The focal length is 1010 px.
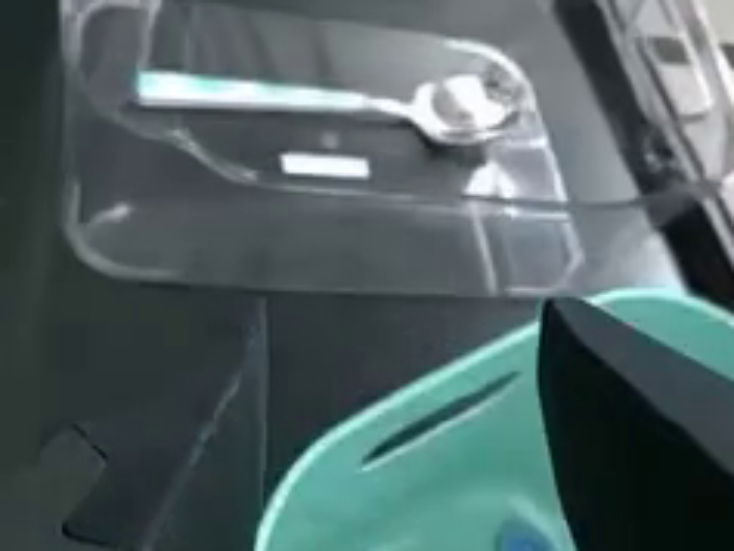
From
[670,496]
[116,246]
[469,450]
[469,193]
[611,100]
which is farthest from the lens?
[611,100]

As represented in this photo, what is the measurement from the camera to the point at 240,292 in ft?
1.283

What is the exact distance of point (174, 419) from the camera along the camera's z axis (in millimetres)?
77

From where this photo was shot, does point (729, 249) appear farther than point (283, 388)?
Yes

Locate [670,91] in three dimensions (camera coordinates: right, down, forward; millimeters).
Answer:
(157, -96, 520)

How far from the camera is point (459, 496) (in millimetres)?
370

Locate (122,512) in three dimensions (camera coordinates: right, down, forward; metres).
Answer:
(-0.015, 0.015, 0.064)

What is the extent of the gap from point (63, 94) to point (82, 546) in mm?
375

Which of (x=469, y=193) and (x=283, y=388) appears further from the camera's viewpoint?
(x=469, y=193)

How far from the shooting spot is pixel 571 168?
1.601 ft

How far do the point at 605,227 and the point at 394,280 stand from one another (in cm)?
11.9

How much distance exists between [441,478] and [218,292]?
109 mm

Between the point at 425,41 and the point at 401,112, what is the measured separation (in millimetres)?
57

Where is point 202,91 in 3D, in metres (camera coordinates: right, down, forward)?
(-0.071, -0.080, 0.428)

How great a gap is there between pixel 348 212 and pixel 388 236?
2.0cm

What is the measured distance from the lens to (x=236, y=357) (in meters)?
0.089

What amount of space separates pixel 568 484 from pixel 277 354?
0.948ft

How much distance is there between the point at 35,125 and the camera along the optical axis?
396mm

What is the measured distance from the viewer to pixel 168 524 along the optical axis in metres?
0.064

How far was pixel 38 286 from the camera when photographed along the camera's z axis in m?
0.363

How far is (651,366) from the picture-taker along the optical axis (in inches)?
3.46

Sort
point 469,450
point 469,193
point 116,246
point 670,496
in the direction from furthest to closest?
point 469,193
point 116,246
point 469,450
point 670,496

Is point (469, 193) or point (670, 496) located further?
point (469, 193)
